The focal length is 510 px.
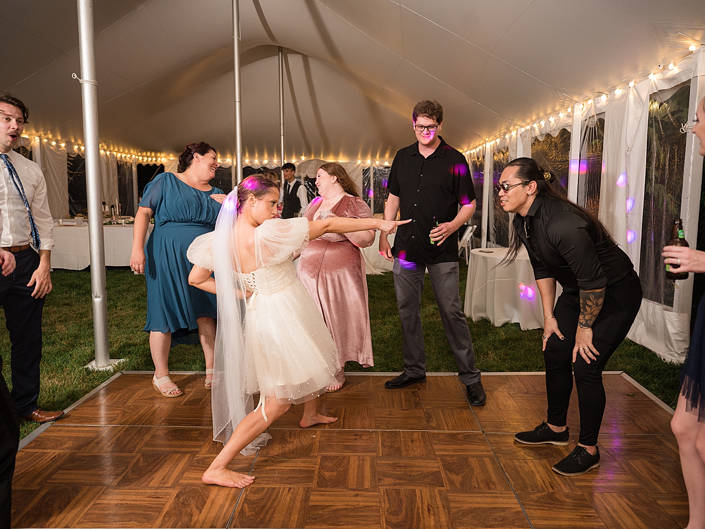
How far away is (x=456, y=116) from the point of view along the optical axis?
8.75 metres

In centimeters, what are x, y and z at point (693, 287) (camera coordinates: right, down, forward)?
(261, 17, 386)

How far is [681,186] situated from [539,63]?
2176 millimetres

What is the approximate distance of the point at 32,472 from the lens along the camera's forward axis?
7.44ft

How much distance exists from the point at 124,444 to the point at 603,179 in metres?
4.57

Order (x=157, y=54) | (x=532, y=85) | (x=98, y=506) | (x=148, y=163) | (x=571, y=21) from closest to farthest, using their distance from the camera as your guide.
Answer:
(x=98, y=506) → (x=571, y=21) → (x=532, y=85) → (x=157, y=54) → (x=148, y=163)

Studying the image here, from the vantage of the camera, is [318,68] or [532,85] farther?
[318,68]

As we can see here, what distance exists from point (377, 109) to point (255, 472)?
1022 cm

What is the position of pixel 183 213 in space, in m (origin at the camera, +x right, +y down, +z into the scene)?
(-1.05, -0.32, 3.16)

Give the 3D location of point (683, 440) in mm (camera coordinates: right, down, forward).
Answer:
(1109, 588, 1691)

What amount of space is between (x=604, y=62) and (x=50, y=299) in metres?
6.65

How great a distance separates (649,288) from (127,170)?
12307 millimetres

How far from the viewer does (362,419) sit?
2859 millimetres

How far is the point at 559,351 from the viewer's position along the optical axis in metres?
2.39

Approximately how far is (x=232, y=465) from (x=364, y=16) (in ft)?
20.6

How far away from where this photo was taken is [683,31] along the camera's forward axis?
3.47 meters

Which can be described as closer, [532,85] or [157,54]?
[532,85]

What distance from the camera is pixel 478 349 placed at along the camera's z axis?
4.22m

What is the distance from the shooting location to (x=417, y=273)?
10.4 feet

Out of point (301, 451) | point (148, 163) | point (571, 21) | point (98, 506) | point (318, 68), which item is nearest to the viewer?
point (98, 506)

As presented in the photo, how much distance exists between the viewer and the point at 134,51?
26.8 feet

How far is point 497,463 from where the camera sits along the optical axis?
2.36 meters
